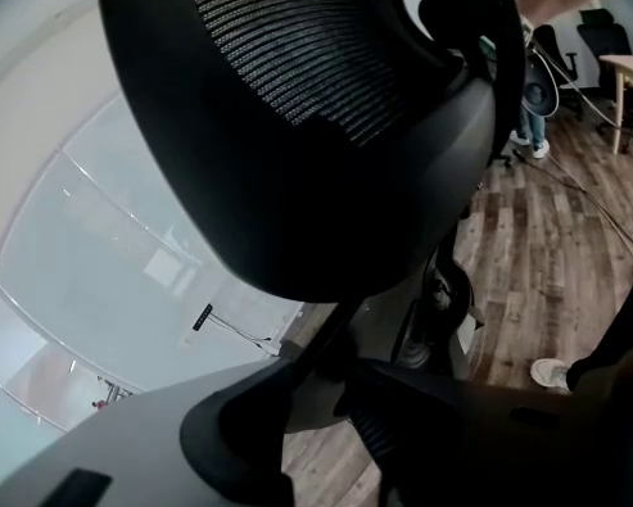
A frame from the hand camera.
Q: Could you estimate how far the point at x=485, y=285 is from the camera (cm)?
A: about 86.6 cm
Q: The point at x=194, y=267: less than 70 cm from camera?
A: no
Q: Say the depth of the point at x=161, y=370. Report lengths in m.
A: about 1.061 m
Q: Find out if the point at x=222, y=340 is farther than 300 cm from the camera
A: no
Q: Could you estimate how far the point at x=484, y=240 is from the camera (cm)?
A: about 102.5 cm
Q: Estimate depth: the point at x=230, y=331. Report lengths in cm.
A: about 132.7 cm
